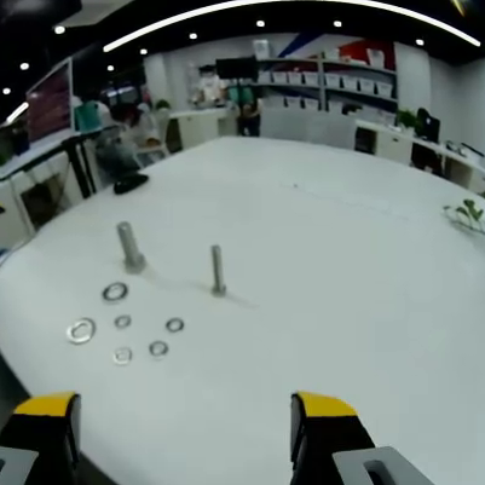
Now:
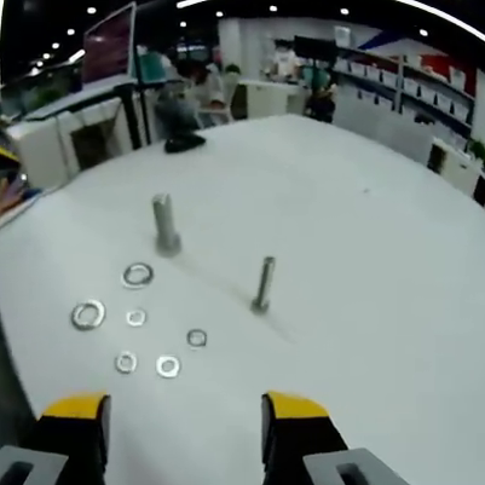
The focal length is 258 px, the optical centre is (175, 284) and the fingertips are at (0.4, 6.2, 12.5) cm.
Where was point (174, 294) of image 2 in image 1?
[148, 299]
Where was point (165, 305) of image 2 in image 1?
[143, 308]
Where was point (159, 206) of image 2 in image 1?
[122, 231]
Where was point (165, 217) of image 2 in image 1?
[128, 240]
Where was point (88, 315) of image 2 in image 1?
[81, 331]
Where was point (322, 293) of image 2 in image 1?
[269, 269]
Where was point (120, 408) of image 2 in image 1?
[119, 396]
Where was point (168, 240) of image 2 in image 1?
[134, 258]
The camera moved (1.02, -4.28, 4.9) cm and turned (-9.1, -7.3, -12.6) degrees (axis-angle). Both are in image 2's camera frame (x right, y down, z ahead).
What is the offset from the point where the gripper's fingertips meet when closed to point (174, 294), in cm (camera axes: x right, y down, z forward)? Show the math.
In image 1: (148, 299)
Lens distortion: small
Corrected for the turn = (148, 299) rotated by (9.1, 7.3, 12.6) degrees = (183, 256)
Shift in y = 256 - 294 = -38 px
Pixels from centre = 256 - 284 = -28 px
Depth = (focal length * move down - pixels from centre * move ahead) / shift = (258 * (-4.28) - (-28) * 4.9) / (-38) = (-1104.24 - (-137.2)) / (-38) = -967.04 / (-38) = 25.4 cm
Right of the camera = (x - centre x) * depth / focal length = (174 - 175) * 25.4 / 258 = -0.1 cm
Down from the camera = (y - centre y) * depth / focal length = (294 - 284) * 25.4 / 258 = 1.0 cm
Offset = (right, down, depth) - fingertips = (-0.1, 1.0, 25.4) - (0.4, 6.2, 12.5) = (-0.5, -5.2, 12.9) cm
Between the fingers? no
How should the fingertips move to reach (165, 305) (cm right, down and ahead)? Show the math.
In image 1: (143, 308)
Lens distortion: small
Corrected for the turn = (143, 308) rotated by (9.1, 7.3, 12.6) degrees = (176, 263)
Shift in y = 263 - 305 = -42 px
Pixels from centre = 263 - 284 = -21 px
Depth = (focal length * move down - pixels from centre * move ahead) / shift = (258 * (-4.28) - (-21) * 4.9) / (-42) = (-1104.24 - (-102.9)) / (-42) = -1001.34 / (-42) = 23.8 cm
Right of the camera = (x - centre x) * depth / focal length = (165 - 175) * 23.8 / 258 = -0.9 cm
Down from the camera = (y - centre y) * depth / focal length = (305 - 284) * 23.8 / 258 = 1.9 cm
Offset = (right, down, depth) - fingertips = (-0.9, 1.9, 23.8) - (0.4, 6.2, 12.5) = (-1.3, -4.3, 11.3) cm
Between the fingers? no
